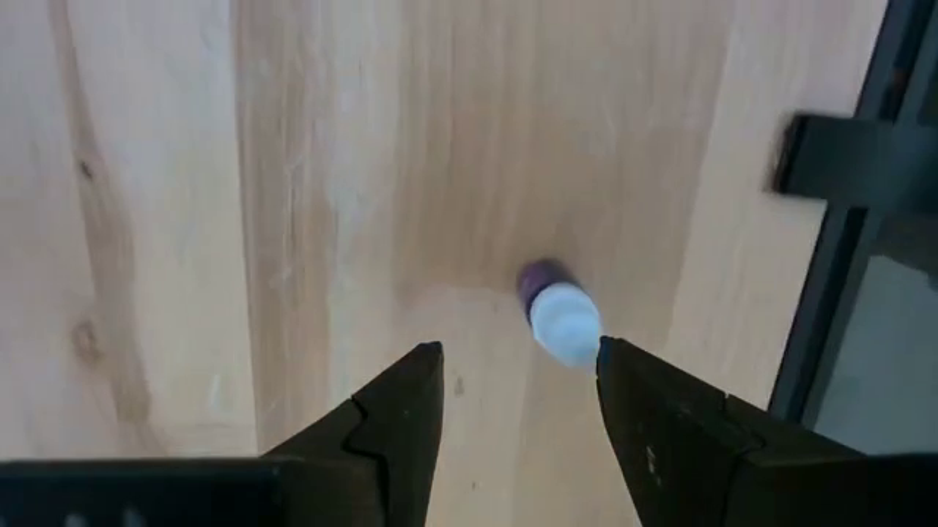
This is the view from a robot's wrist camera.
gripper to the tiny purple bottle at (559, 311): go left or go right?
(A) right (B) left
(A) right
What is the remaining forward travel for the fingers to reach the tiny purple bottle at (559, 311)?
1.6 cm
